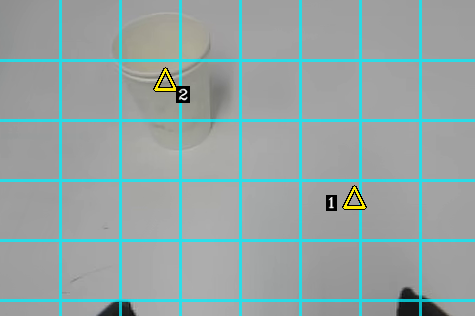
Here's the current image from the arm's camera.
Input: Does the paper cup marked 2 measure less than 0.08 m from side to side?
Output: Yes.
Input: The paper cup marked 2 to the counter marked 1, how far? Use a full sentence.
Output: Taking depth into account, the paper cup marked 2 and the counter marked 1 are 0.164 m apart.
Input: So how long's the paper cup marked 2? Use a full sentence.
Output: The real-world length of the paper cup marked 2 comes to approximately 0.101 m.
